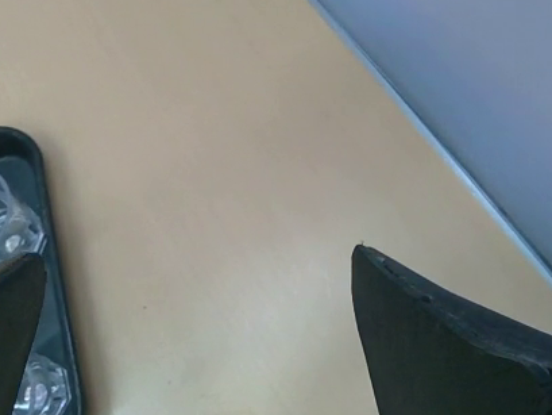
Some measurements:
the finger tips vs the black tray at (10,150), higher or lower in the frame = Lower.
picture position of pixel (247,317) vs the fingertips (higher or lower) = Lower.
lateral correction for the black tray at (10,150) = Left by 0.149 metres.
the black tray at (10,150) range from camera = 0.404 metres.
